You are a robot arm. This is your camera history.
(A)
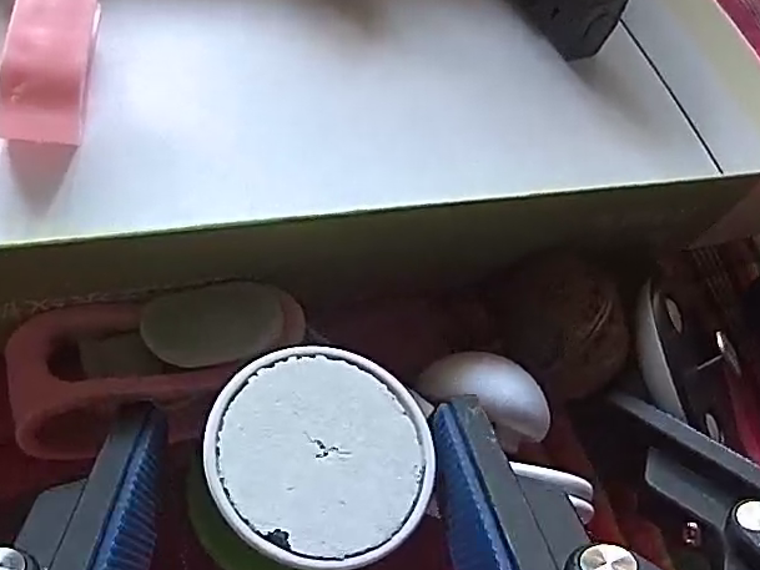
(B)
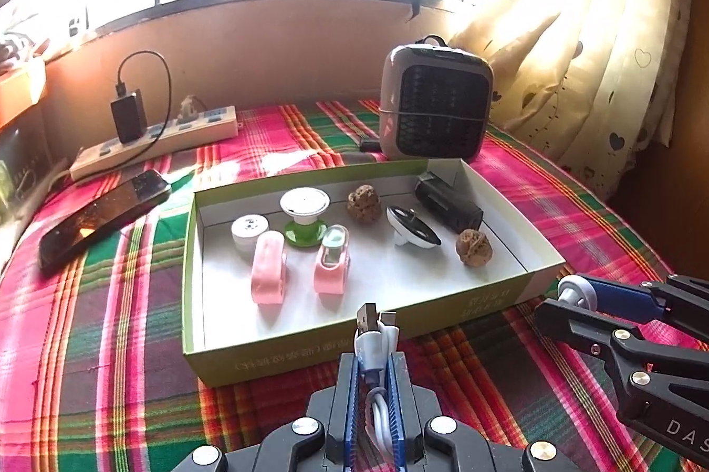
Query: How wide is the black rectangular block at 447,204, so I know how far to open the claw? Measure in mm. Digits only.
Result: 30
